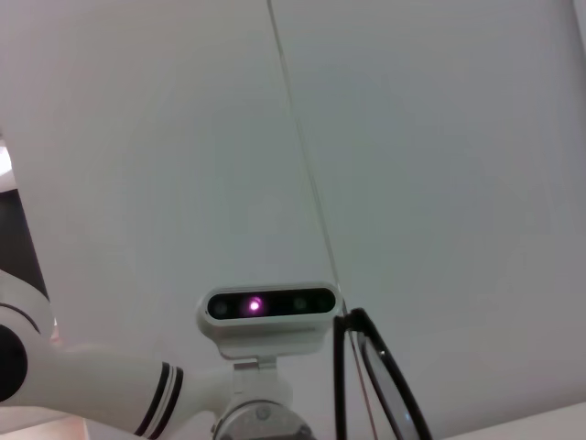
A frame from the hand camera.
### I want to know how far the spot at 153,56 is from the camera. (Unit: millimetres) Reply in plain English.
The z-distance from the camera to the spot at 153,56 is 761 millimetres.

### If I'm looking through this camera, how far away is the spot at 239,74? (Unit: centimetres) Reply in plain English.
Looking through the camera, the spot at 239,74 is about 76.2 centimetres away.

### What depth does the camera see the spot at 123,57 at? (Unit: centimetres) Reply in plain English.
The z-distance from the camera to the spot at 123,57 is 76.2 centimetres.

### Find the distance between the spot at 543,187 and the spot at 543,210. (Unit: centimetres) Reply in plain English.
The 3D distance between the spot at 543,187 and the spot at 543,210 comes to 3.2 centimetres.

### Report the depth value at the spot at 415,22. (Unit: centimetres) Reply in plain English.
Measured from the camera, the spot at 415,22 is 75.4 centimetres away.

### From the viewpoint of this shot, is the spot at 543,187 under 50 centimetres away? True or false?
false

